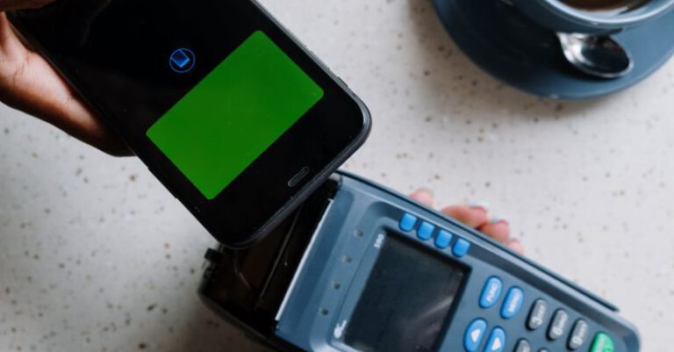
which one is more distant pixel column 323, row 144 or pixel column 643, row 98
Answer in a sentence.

The more distant is pixel column 643, row 98.

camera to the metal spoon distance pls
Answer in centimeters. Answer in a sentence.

It's 69.8 centimeters away.

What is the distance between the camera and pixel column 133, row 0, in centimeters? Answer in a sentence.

The camera is 62.5 centimeters from pixel column 133, row 0.

